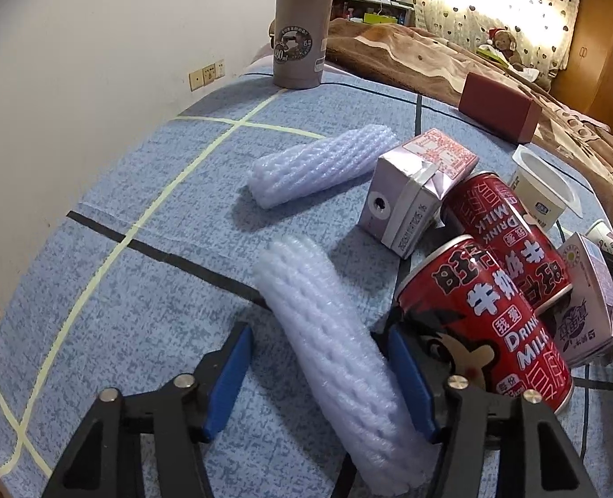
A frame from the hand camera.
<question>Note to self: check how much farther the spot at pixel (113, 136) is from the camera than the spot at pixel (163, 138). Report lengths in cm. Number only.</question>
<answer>51.8</answer>
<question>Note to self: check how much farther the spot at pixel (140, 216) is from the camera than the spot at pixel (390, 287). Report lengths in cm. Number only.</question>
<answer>2.3</answer>
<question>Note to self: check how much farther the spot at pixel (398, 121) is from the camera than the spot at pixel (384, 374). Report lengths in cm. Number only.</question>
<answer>16.8</answer>
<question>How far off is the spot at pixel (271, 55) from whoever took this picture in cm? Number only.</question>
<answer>51.4</answer>
